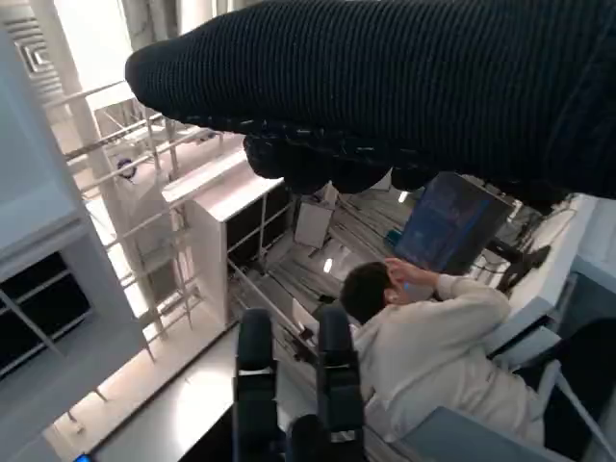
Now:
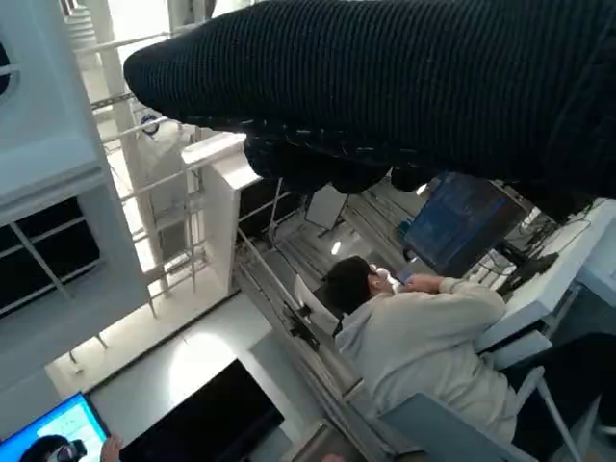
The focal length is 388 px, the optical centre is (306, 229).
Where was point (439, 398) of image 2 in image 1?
[460, 409]
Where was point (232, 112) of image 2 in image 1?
on the gripper
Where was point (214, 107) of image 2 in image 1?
on the gripper
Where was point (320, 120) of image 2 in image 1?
on the gripper
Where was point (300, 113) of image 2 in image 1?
on the gripper
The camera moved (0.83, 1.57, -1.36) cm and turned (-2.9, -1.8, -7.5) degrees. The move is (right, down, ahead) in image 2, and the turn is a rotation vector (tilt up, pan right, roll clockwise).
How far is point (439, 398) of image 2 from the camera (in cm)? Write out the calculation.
In image 1: (460, 409)
Lens distortion: small
Corrected for the turn = (460, 409) rotated by (2.9, 1.8, 7.5) degrees = (447, 407)
Disparity in y = 407 - 398 = 9 px, too small to triangulate
Depth ≈ 106.3 cm
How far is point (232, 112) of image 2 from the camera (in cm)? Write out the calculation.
In image 1: it moves with the camera, so can't triangulate
Depth ≈ 8.2 cm
